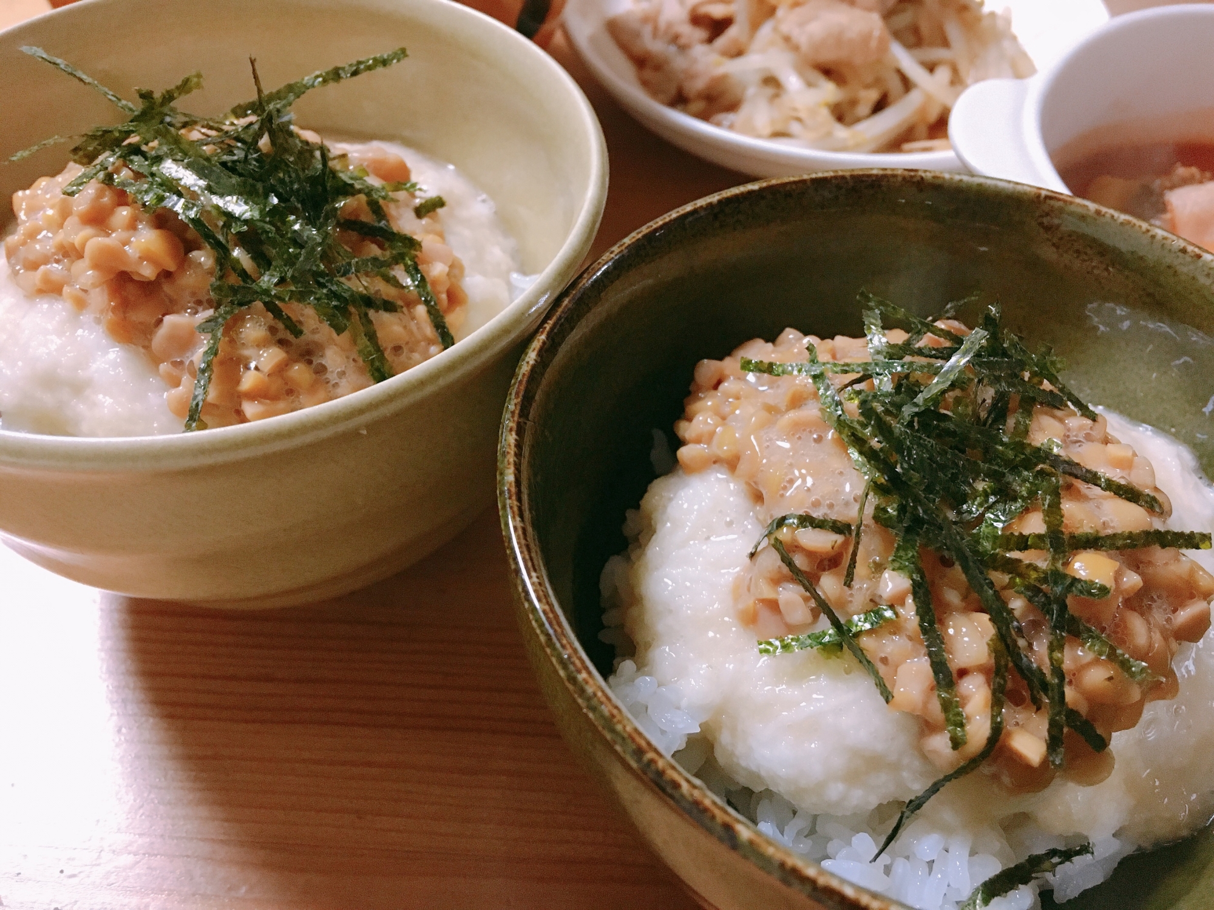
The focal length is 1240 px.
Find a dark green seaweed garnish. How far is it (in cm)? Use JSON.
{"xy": [261, 207], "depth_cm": 24.8}
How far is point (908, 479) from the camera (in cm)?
21.2
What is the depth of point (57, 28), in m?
0.288
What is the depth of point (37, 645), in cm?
26.2
